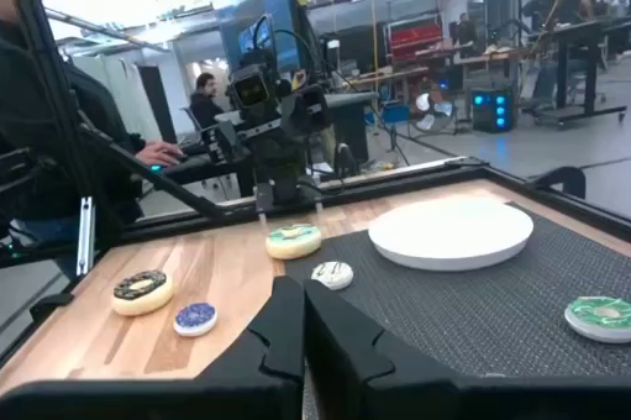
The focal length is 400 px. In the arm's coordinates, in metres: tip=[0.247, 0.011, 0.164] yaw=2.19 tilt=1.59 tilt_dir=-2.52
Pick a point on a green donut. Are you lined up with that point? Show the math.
Green donut: pixel (605, 313)
Going straight down, the gripper lands: below the image
Gap right in the image ~ 0.240 m
Gap up in the image ~ 0.182 m
Image right, in the arm's axes = (cos(yaw), sin(yaw)) = (cos(2.19), sin(2.19)) = (-0.580, 0.814)
Image up, in the arm's axes = (-sin(yaw), cos(yaw)) = (-0.814, -0.580)
Move = gap right * image right + gap up * image up = 0.240 * (-0.580, 0.814) + 0.182 * (-0.814, -0.580) = (-0.287, 0.090) m
Target = tip + move = (0.247, 0.011) + (-0.287, 0.090) = (-0.040, 0.101) m
Length of the move = sqrt((-0.287)**2 + 0.090**2) = 0.301 m
Lined up (within 0.02 m)? 0.301 >= 0.02, so no
